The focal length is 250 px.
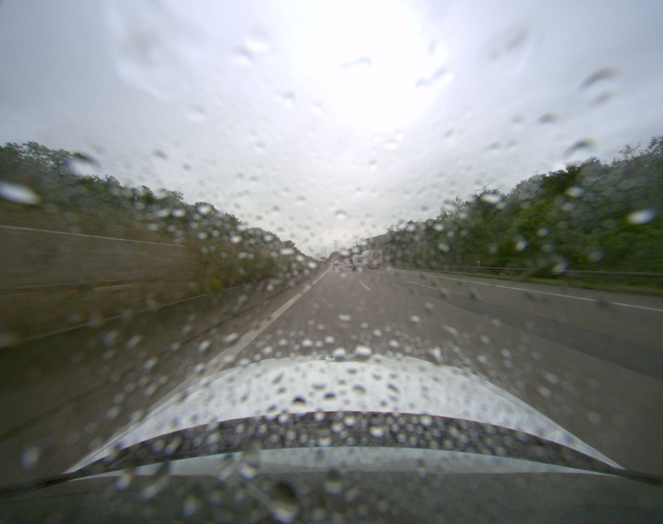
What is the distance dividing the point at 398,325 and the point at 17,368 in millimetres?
5757

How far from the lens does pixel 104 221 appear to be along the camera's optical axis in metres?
4.28

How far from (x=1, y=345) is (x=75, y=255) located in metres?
1.65

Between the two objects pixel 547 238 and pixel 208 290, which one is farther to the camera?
pixel 547 238

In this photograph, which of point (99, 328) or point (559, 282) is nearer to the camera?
point (99, 328)

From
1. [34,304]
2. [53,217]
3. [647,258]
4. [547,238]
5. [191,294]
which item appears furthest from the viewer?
[547,238]

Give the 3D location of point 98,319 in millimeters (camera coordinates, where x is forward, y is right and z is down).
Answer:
(3396, -3253, 803)

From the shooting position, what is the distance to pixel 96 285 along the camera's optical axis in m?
3.83

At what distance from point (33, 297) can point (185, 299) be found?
2.51m

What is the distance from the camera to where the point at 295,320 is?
21.6 feet

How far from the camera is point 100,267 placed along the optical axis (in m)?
3.77

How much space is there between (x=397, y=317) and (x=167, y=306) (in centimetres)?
531

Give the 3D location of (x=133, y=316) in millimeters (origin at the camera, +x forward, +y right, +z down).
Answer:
(3807, -3110, 847)

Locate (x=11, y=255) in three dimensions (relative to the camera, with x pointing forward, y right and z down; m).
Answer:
(2.71, -3.55, -0.05)

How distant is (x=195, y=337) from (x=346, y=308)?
4500mm

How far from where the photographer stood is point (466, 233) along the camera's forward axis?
104 feet

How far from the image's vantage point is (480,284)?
49.6ft

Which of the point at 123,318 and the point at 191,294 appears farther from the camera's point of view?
the point at 191,294

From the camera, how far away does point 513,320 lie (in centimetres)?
603

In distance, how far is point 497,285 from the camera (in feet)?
46.6

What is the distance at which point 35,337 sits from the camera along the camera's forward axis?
305 centimetres

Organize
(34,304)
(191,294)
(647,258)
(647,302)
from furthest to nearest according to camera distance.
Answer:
(647,258) > (647,302) > (191,294) > (34,304)

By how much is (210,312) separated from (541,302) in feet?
34.5
